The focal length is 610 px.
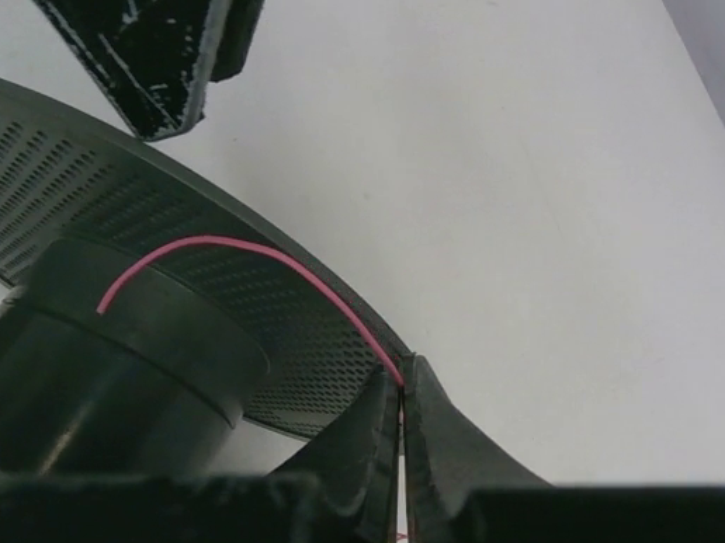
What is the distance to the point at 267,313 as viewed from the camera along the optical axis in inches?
6.33

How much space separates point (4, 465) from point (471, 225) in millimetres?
311

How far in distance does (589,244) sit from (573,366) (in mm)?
99

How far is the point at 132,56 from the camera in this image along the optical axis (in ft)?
0.342

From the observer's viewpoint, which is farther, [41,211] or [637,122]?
[637,122]

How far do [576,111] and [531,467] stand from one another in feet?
0.949

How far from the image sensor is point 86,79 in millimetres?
336

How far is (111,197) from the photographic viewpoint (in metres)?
0.145

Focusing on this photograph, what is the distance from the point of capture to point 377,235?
0.372 m

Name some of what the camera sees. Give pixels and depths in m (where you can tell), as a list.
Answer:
- cable [232,242]
- spool [113,341]: 0.156 m

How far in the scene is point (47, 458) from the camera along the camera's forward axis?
14.5 centimetres

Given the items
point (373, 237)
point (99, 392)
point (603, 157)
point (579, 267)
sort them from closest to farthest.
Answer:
point (99, 392) < point (373, 237) < point (579, 267) < point (603, 157)

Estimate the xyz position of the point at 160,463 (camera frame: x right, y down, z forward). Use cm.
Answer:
(-5.3, 5.0, 15.8)

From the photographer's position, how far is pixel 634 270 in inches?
17.68

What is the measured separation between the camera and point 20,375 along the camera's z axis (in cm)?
15.1

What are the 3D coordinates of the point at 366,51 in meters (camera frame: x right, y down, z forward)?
(0.002, -0.151, 0.418)

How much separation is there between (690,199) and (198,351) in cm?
47.8

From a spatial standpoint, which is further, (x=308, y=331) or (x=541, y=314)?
(x=541, y=314)
